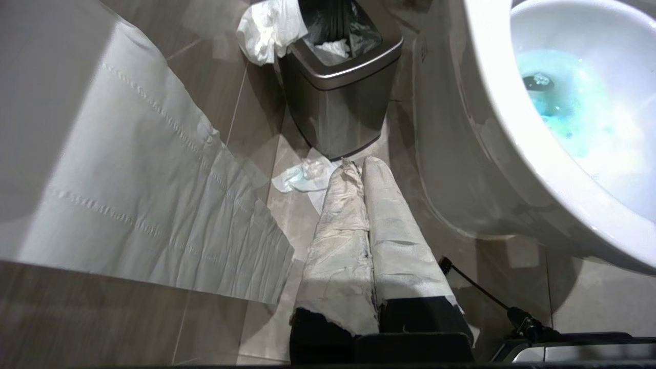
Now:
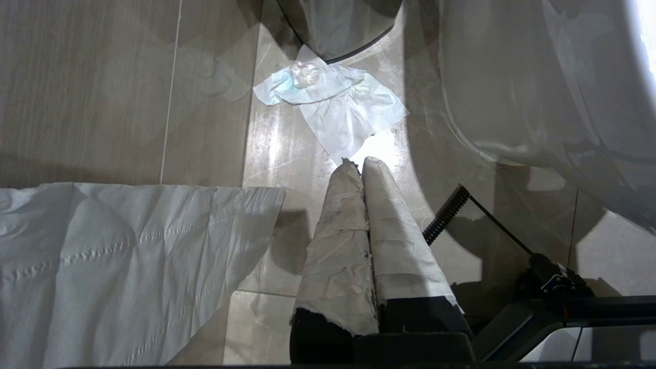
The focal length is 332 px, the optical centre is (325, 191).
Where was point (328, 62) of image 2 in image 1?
[330, 160]
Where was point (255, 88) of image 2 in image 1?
[273, 179]
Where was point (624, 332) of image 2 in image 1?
[582, 351]
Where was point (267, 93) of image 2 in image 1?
[282, 183]
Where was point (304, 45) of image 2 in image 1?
[313, 147]
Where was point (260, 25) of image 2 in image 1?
[280, 136]
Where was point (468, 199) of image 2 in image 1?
[451, 268]
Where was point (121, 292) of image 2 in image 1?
[216, 216]
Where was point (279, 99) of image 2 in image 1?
[291, 188]
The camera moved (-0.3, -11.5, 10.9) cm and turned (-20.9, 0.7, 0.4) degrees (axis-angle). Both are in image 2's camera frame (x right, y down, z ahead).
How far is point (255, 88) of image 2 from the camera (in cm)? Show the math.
In image 1: (273, 179)
Lens distortion: small
With the camera's turn undone = (273, 179) rotated by (20.9, -0.7, -0.4) degrees = (264, 51)
Disparity in y = 51 − 88 = -37 px
Pixels from centre = 51 − 191 = -140 px
Depth = (focal length × move down − pixels from centre × move ahead) / disparity = (332 × (-11.5) − (-140) × 10.9) / (-37) = (-3818 − (-1526)) / (-37) = -2292 / (-37) = 61.9 cm
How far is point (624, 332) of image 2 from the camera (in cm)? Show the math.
In image 1: (582, 351)
Lens distortion: small
With the camera's turn undone = (582, 351) rotated by (20.9, -0.7, -0.4) degrees = (552, 217)
Disparity in y = 217 − 332 = -115 px
Pixels from centre = 217 − 191 = 26 px
Depth = (focal length × move down − pixels from centre × move ahead) / disparity = (332 × (-11.5) − 26 × 10.9) / (-115) = (-3818 − 283.4) / (-115) = -4101.4 / (-115) = 35.7 cm
